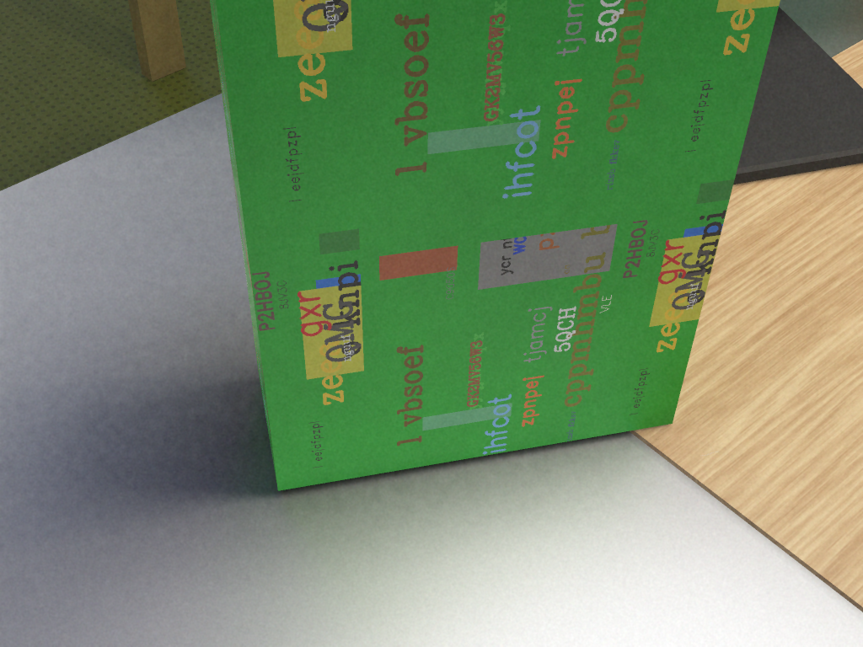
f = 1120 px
The photo places the point at (615, 396) at a depth of 41.7 centimetres.
The depth at the point at (678, 426) is 43.7 centimetres.
In the real scene, the point at (678, 426) and the point at (543, 68) are separated by 18.2 centimetres, point to point.
Behind the point at (675, 227), at a greater camera distance, sits the point at (145, 454), by 6.2 centimetres.
In this image, the depth of the point at (692, 156) is roughly 34.4 centimetres.
The depth of the point at (308, 183) is 31.8 centimetres.
Measured from the camera, the point at (543, 68) is 31.0 centimetres away.
